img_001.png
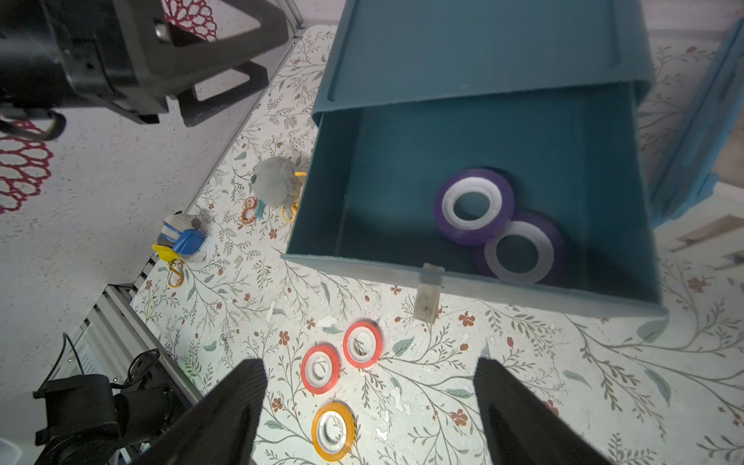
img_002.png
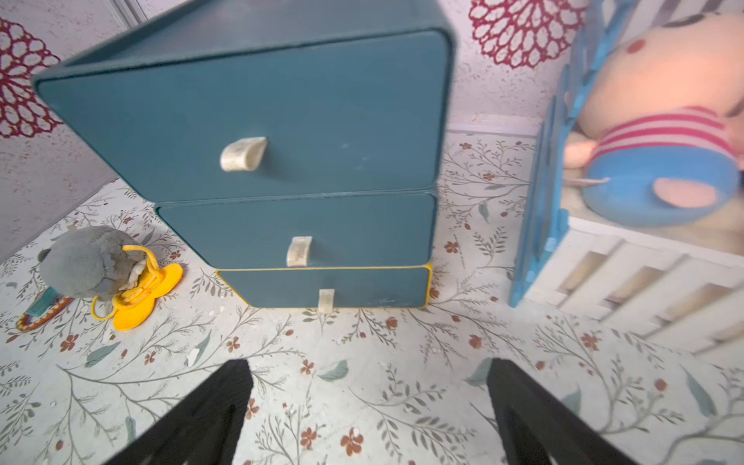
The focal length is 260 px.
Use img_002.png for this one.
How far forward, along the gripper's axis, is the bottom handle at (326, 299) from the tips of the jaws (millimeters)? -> The bottom handle at (326, 299): 120 millimeters.
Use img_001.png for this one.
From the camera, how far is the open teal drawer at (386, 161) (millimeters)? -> Depth: 234 millimeters.
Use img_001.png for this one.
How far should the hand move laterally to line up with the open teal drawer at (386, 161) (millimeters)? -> 14 millimeters to the right or so.
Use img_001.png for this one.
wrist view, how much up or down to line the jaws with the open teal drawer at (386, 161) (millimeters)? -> Approximately 33 millimeters up.
